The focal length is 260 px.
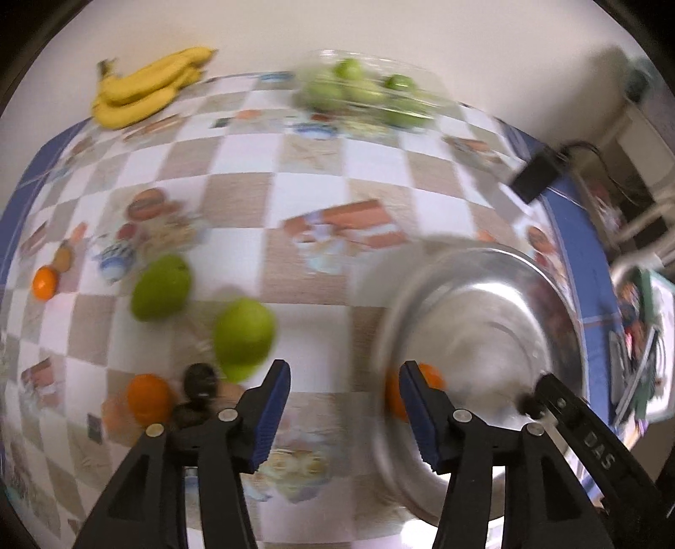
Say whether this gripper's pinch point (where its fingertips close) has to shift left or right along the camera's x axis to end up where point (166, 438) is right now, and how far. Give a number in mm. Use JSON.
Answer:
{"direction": "left", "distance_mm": 55}

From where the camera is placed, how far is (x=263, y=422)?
0.249 feet

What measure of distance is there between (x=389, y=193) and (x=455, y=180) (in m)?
0.095

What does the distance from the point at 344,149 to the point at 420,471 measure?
30.0 centimetres

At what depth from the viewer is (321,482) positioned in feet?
0.481

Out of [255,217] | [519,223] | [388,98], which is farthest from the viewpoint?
[519,223]

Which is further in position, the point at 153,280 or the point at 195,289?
the point at 195,289

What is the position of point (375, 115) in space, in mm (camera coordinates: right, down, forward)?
(40, -220, 256)

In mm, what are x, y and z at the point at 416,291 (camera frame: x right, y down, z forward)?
(50, -4, 169)

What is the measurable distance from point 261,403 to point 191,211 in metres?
0.190

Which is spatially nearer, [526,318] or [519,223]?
[526,318]

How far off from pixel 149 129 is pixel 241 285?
28.9 centimetres

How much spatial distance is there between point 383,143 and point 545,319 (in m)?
0.257

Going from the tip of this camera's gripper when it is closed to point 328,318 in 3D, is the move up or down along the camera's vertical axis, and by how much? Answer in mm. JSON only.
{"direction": "up", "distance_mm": 20}

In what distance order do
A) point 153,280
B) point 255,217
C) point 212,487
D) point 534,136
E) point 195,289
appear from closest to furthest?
point 212,487, point 153,280, point 195,289, point 255,217, point 534,136

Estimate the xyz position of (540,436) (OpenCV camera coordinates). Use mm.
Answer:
(65, 45, 57)

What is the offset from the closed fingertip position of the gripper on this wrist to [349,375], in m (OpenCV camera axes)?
(0.005, 0.019, 0.044)

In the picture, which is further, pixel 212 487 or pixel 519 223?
pixel 519 223

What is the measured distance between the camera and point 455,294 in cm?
20.2

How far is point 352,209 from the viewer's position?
21.6cm

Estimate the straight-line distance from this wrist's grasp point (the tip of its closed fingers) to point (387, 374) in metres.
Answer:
0.037

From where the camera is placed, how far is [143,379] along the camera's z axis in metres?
0.126

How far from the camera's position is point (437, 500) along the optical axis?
0.135 metres

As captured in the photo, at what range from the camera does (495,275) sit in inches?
8.06

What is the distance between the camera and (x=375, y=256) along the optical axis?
206 mm

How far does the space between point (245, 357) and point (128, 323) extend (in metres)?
0.121

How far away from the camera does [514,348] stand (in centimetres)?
20.1
